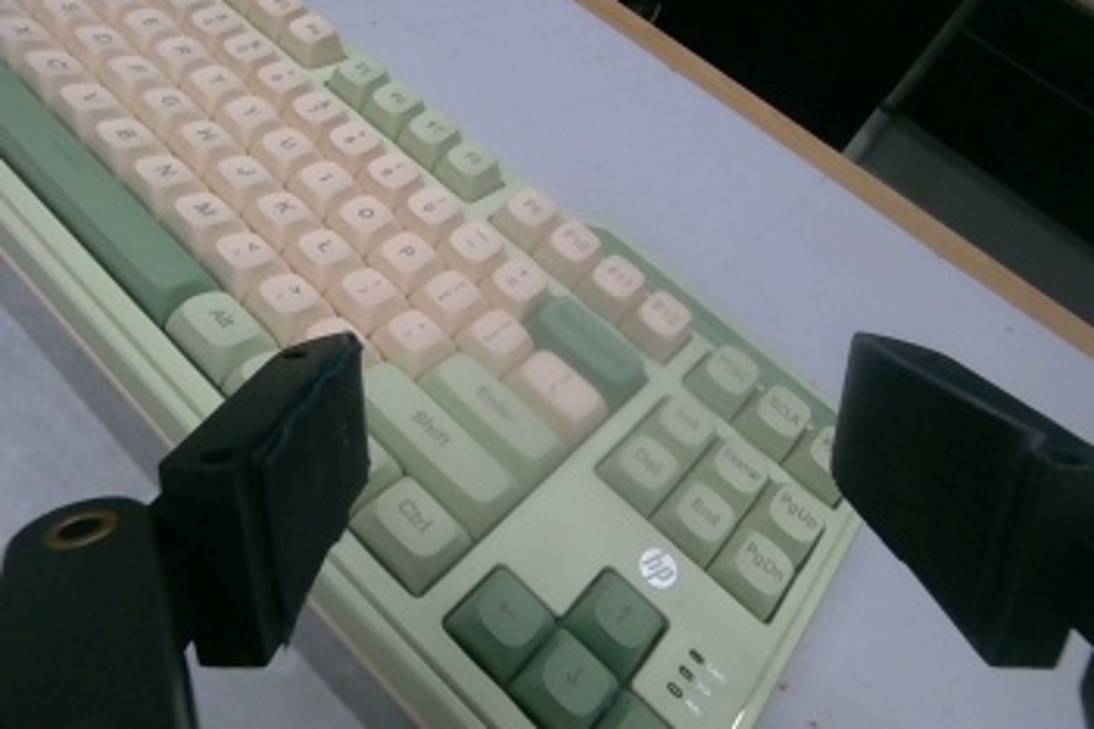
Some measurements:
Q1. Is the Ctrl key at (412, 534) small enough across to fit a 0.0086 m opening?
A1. Nope

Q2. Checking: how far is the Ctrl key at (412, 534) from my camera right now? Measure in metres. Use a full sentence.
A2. The estimated depth of the Ctrl key at (412, 534) from the camera is 0.149 m.

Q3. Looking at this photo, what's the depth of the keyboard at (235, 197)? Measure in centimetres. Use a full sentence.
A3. In camera coordinates, the keyboard at (235, 197) has a depth of 19.8 cm.

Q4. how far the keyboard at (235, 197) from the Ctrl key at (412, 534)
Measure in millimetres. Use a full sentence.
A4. Between the keyboard at (235, 197) and the Ctrl key at (412, 534), the distance is 117 mm.

